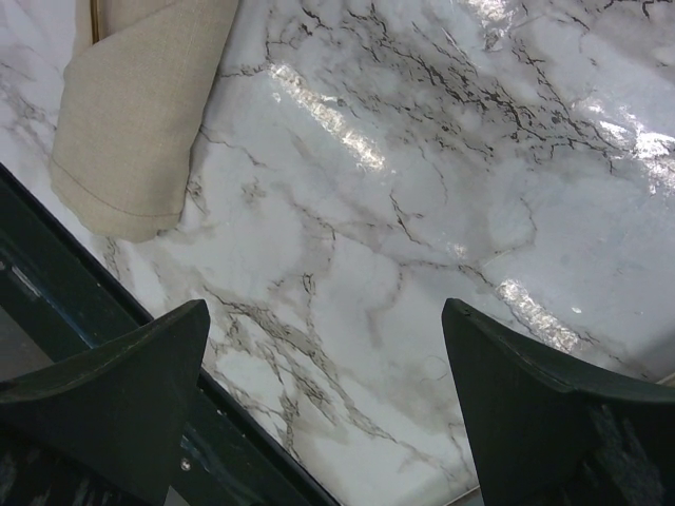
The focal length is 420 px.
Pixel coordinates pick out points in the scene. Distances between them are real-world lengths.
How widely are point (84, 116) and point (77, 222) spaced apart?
10.8 centimetres

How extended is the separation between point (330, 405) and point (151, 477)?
17.7 cm

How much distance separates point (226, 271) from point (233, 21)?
14.2 cm

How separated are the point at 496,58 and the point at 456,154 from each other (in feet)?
0.137

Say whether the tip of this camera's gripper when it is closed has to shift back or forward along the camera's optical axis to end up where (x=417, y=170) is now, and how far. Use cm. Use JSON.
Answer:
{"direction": "forward", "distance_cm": 4.8}

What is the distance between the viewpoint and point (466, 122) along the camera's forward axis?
18.2 centimetres

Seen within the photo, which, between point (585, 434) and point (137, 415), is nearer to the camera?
point (585, 434)

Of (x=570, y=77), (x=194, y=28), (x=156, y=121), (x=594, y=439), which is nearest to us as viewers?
(x=594, y=439)

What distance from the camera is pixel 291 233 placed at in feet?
0.778

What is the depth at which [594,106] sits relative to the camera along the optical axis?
0.162 meters

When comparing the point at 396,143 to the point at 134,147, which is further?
the point at 134,147

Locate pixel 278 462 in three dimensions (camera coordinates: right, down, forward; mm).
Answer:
(-47, 157, 312)

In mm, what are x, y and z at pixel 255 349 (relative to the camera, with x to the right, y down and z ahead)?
(-57, 64, 279)

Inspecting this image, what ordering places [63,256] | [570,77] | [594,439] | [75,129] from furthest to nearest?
[63,256] > [75,129] > [570,77] > [594,439]

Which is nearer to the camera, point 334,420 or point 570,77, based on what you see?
point 570,77

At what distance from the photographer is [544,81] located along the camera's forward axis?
0.544 ft

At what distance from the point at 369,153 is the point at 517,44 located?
77 mm

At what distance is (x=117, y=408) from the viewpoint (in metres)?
0.088

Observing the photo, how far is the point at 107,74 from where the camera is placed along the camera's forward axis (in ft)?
0.697

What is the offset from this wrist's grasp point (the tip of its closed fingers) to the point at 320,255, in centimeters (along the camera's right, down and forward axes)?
(-0.5, -1.9, 8.6)

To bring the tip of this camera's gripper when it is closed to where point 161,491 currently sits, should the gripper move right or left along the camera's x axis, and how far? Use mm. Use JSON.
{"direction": "left", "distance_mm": 42}

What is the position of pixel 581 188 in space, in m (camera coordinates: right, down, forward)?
(0.102, -0.028, 0.174)

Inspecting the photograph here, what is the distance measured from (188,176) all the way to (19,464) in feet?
0.681

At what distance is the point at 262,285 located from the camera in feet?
0.847

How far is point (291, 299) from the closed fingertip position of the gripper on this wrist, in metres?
0.107

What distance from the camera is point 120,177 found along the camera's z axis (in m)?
0.234

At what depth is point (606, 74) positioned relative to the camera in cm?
15.7
